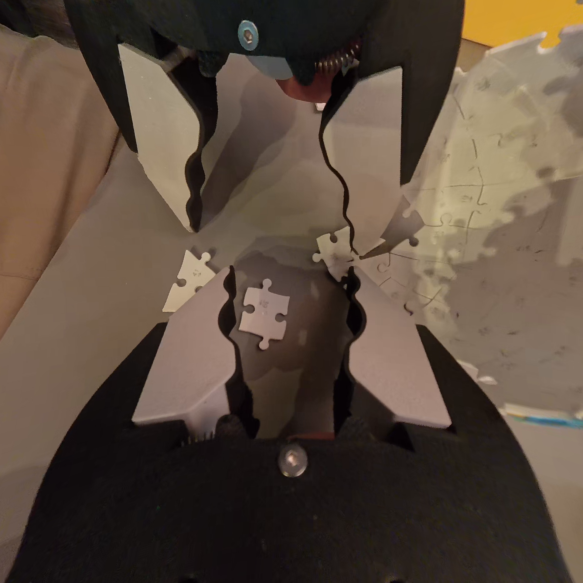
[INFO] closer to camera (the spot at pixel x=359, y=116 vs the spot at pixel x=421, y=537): the spot at pixel x=421, y=537
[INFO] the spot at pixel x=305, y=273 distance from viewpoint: 6.2 in
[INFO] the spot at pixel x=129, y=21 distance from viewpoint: 2.8 in
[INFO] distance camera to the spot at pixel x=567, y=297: 3.2 in
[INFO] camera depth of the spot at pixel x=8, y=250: 6.7 in
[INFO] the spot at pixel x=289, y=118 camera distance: 7.3 in
